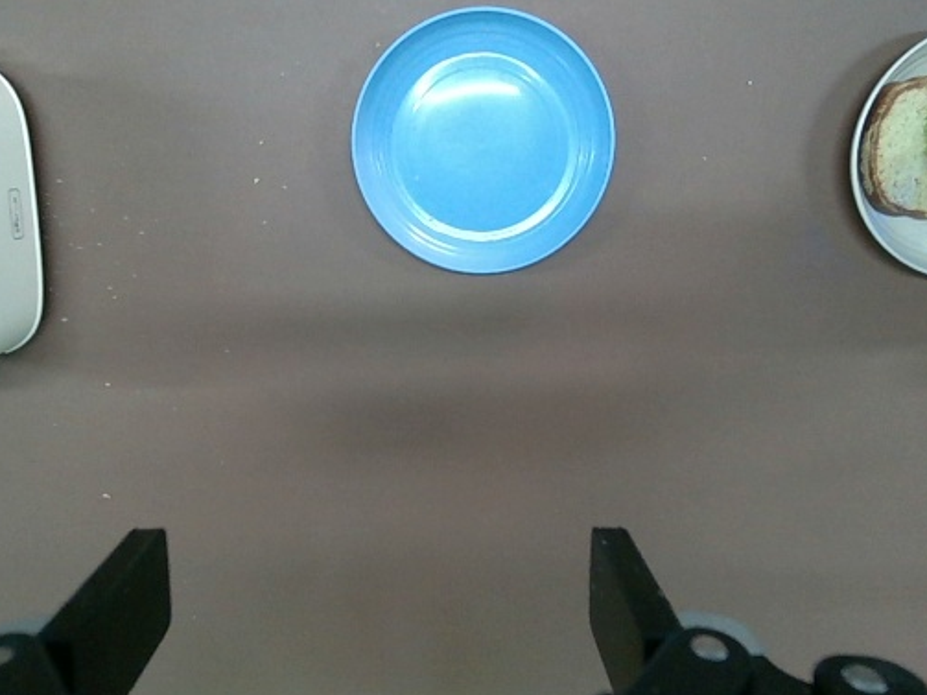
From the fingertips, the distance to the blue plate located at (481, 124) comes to 43.3 cm.
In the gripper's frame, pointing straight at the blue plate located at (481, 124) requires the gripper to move up.
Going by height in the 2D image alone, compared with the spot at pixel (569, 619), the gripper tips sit higher.
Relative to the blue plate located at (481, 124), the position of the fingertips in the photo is lower.
